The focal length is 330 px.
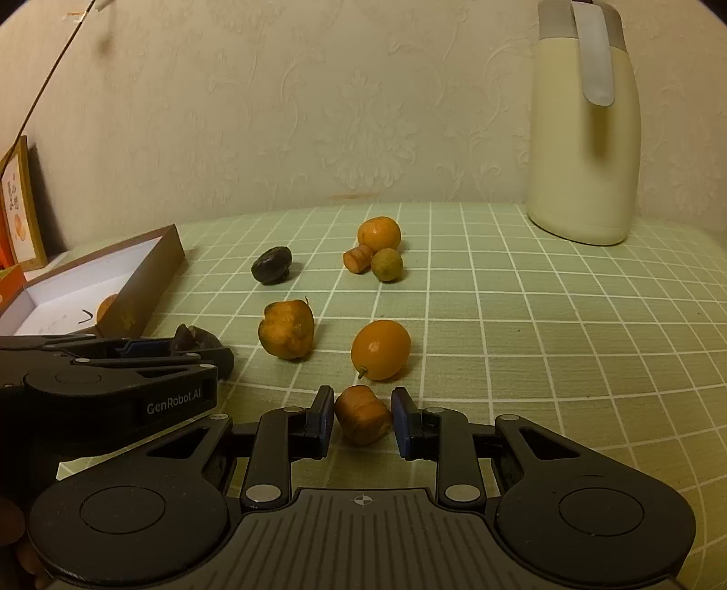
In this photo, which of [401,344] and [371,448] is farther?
[401,344]

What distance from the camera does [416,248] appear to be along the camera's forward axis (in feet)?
1.026

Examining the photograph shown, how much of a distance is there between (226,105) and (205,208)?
0.588 ft

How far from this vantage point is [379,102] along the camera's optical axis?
0.371 meters

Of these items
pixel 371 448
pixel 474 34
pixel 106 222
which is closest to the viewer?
pixel 371 448

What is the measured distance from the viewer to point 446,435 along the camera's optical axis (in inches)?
3.19

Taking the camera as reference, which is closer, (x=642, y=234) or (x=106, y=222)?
(x=642, y=234)

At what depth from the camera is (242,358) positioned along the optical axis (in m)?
0.217

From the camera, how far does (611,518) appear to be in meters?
0.040

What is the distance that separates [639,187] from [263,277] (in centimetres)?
51.6

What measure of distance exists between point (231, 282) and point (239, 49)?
34.3 centimetres

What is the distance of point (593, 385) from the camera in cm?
15.9

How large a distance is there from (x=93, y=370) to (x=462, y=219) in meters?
0.361

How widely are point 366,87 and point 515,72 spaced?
19.2cm

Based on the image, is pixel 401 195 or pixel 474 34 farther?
pixel 401 195

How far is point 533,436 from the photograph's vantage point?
3.03 inches

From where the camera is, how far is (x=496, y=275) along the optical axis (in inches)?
10.28

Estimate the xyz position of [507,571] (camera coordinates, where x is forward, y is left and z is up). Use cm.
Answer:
(3.6, -2.2, -3.9)

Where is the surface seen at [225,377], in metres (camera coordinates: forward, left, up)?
(0.197, 0.086, -0.040)

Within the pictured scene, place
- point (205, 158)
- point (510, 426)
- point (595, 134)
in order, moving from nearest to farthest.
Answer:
point (510, 426), point (595, 134), point (205, 158)

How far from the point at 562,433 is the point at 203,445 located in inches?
6.19

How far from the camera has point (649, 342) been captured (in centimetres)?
17.4

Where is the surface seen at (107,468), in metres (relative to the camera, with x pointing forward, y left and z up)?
(0.052, 0.056, -0.034)
